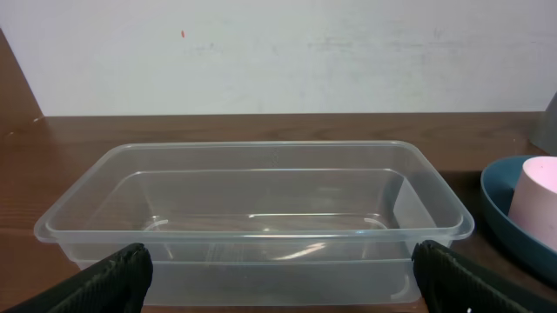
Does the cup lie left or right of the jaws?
right
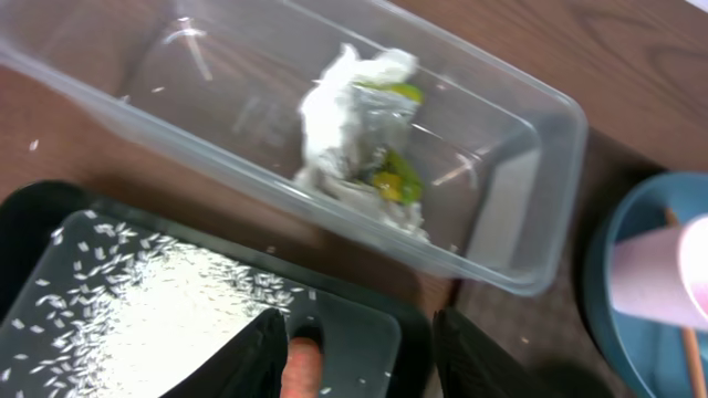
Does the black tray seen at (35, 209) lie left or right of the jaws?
left
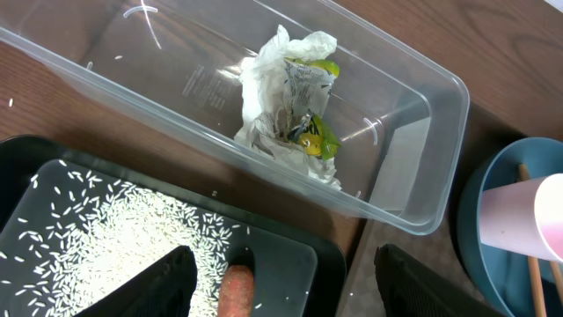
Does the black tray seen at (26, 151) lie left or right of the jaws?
left
